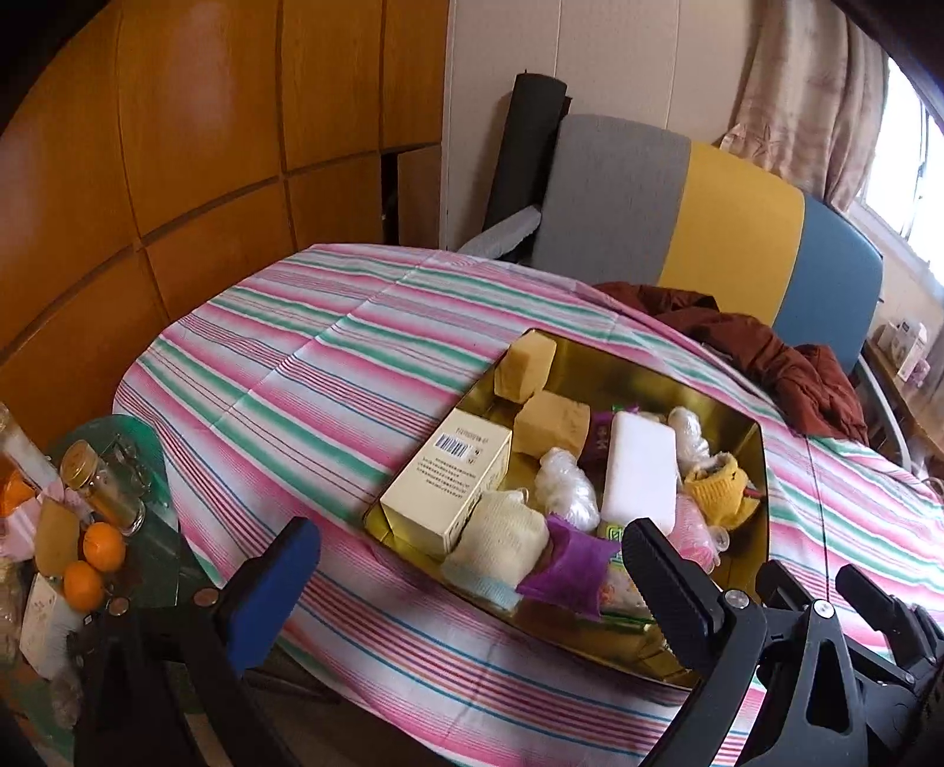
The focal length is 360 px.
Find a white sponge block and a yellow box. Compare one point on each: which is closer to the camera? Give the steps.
White sponge block: pixel (641, 462), depth ≈ 25.4 cm
Yellow box: pixel (428, 504), depth ≈ 22.1 cm
Compare the depths: 22.1 < 25.4
Closer to the camera: yellow box
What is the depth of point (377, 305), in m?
0.494
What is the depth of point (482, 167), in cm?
116.2
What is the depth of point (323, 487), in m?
0.287
